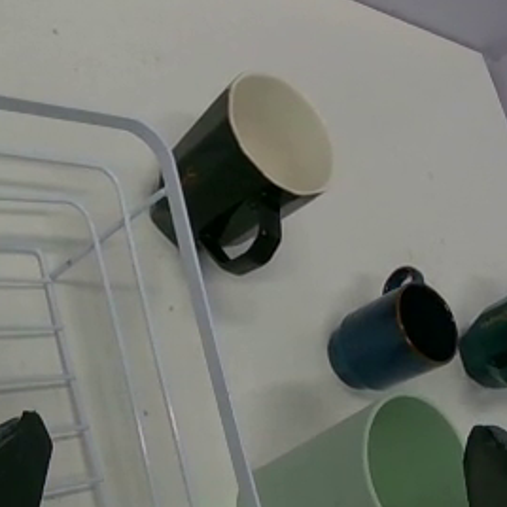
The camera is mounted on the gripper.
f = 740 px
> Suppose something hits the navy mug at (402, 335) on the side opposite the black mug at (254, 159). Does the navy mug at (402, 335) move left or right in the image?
left
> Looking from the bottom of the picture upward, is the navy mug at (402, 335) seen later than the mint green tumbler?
yes
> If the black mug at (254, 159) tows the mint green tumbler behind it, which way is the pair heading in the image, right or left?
left
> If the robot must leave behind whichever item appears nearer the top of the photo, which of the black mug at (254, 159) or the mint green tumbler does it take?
the mint green tumbler
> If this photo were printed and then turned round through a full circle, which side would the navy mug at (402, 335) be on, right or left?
right
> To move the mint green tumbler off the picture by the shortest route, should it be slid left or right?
right
